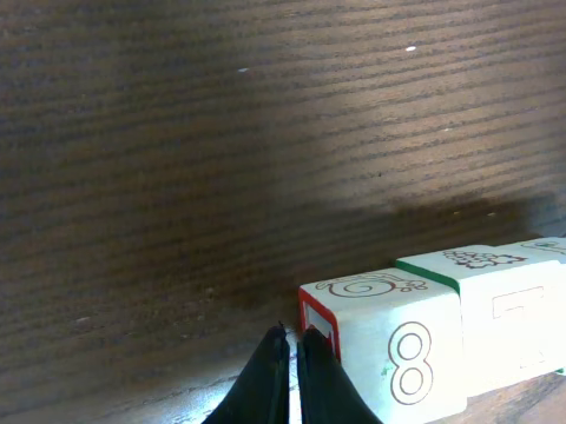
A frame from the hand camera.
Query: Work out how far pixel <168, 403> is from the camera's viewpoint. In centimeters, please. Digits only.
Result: 10.2
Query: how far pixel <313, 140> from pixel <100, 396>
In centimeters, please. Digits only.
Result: 8.7
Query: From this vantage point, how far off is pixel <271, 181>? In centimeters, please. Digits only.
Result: 10.5
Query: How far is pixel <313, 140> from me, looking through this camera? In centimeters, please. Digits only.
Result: 10.7
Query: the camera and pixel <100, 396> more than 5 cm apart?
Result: yes
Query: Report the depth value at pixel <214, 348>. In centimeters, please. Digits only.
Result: 10.4
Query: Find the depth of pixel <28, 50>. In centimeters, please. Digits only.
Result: 8.9
